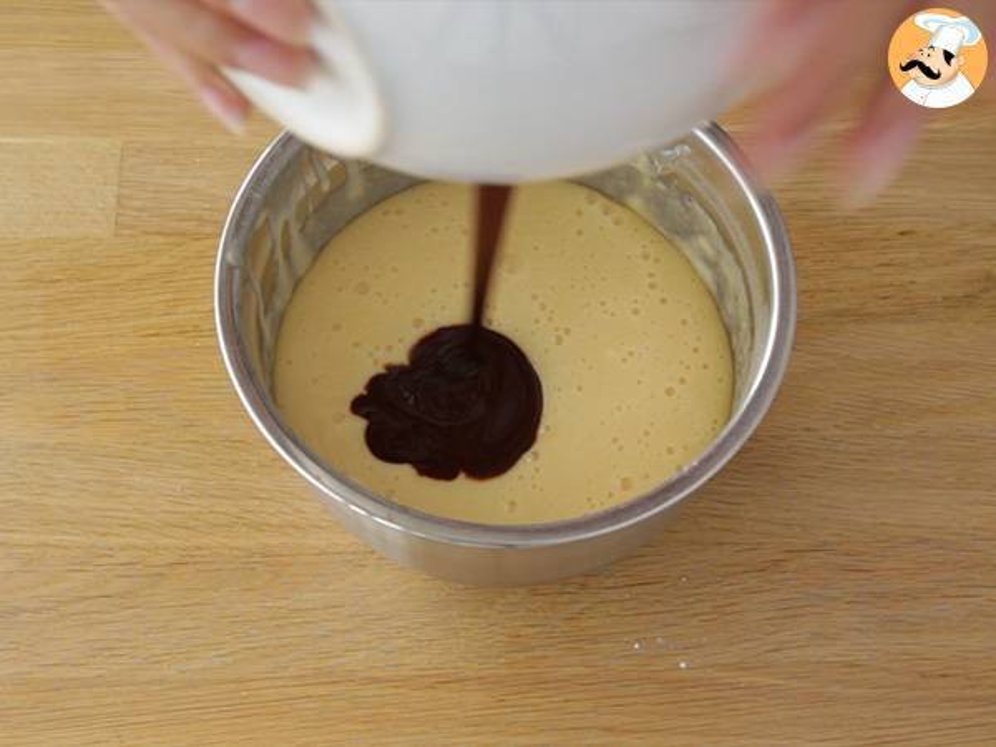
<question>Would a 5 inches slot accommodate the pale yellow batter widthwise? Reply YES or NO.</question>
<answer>NO</answer>
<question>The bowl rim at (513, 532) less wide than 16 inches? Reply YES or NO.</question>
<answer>YES</answer>
